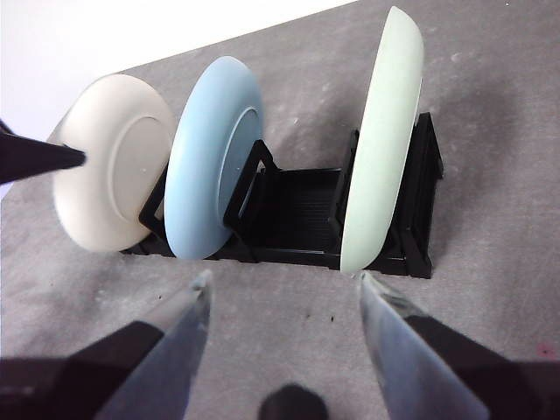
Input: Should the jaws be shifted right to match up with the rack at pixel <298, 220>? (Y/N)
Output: Y
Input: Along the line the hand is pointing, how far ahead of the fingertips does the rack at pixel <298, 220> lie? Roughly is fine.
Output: About 28 cm
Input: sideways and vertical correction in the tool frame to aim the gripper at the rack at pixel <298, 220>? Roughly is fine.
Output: Right 1 cm, then down 10 cm
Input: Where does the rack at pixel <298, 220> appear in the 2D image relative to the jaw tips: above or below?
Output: Above
